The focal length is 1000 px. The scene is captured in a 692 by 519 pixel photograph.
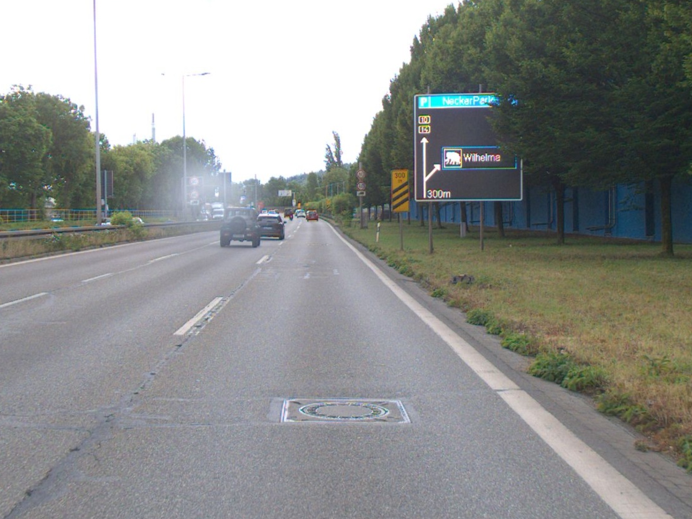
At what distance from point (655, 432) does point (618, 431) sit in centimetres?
31

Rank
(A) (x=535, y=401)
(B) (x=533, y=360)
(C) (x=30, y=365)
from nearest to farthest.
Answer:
(A) (x=535, y=401) < (C) (x=30, y=365) < (B) (x=533, y=360)

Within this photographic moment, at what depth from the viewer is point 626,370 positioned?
9074 millimetres

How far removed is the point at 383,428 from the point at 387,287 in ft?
45.4

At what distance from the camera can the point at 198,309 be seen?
15920mm

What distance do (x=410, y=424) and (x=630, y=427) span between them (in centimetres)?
164

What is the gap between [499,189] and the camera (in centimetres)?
3437

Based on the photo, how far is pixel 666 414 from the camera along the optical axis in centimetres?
752

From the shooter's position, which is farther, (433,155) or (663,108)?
(433,155)

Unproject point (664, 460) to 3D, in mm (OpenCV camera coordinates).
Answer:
(2035, 1224, 6482)

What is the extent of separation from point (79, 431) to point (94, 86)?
39249 millimetres

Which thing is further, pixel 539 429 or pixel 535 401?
pixel 535 401

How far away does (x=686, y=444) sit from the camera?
22.7 ft

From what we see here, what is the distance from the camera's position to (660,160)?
2922 cm

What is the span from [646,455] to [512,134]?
92.8 feet

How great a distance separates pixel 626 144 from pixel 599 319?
15074 millimetres

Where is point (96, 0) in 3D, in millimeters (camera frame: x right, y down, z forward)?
(-11094, -10982, 44209)

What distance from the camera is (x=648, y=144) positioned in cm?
2628

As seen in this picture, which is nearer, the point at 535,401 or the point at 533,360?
the point at 535,401

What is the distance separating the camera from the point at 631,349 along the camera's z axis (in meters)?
10.5

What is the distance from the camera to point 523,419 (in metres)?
7.60

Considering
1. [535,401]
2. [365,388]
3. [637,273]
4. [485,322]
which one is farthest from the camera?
[637,273]

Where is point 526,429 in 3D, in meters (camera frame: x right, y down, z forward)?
(1.30, 1.16, 7.26)
